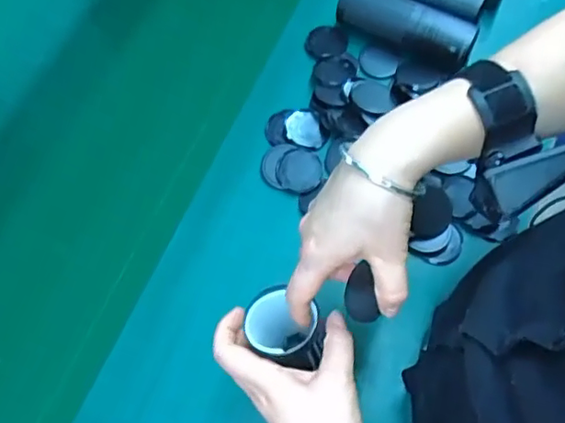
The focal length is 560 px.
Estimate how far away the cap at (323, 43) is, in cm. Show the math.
Opposite edges: (304, 43), (348, 43)
Real span ≈ 5.3 cm
Apparent span = 348 − 304 = 44 px
Distance from the camera = focal length × real span / apparent span = 560 × 5.3 / 44 = 67.5 cm
